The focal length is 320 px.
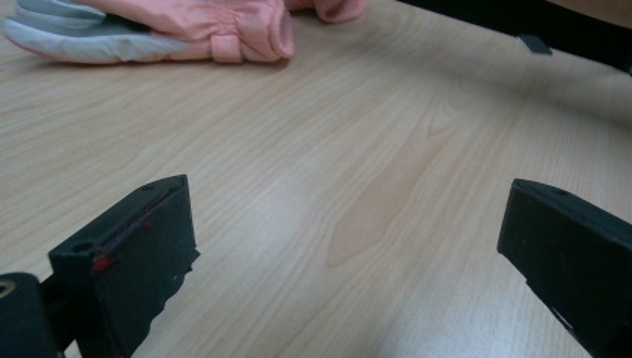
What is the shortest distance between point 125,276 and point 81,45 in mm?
247

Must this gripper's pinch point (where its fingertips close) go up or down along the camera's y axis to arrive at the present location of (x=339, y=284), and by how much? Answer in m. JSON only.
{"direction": "down", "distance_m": 0.039}

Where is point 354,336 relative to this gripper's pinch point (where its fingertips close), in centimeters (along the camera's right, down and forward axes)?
(0.6, 5.5, 1.6)

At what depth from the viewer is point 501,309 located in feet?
0.47

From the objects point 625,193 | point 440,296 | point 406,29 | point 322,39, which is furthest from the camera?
point 406,29

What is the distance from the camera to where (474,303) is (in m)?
0.14

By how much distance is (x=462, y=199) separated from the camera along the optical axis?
0.19 metres

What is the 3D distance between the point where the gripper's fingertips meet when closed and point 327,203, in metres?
0.06

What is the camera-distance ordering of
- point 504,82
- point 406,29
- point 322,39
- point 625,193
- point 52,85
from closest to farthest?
point 625,193 → point 52,85 → point 504,82 → point 322,39 → point 406,29

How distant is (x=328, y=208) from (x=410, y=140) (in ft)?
0.28

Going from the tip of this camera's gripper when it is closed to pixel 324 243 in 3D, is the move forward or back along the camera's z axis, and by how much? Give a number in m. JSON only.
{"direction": "forward", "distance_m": 0.045}

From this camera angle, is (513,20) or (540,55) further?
(513,20)

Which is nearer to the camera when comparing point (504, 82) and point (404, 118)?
point (404, 118)

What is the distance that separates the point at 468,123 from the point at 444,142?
3.6 centimetres

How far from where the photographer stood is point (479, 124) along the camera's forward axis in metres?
0.24

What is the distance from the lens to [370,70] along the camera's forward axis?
0.28 m

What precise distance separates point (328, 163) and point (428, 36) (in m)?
0.24

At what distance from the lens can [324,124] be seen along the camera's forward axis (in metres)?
0.23

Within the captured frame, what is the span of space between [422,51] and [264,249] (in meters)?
0.27

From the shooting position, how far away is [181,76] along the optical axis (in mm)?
252

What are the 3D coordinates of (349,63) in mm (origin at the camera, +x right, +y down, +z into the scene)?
(30, -104, 290)

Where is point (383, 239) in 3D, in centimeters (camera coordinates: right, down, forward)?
(3.4, 3.0, 16.3)

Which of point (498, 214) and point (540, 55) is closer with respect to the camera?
point (498, 214)

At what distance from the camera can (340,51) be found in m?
0.31

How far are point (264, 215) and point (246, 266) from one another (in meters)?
0.03

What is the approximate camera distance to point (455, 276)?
0.15m

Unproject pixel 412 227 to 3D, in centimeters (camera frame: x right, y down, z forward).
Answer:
(5.0, 2.5, 16.9)
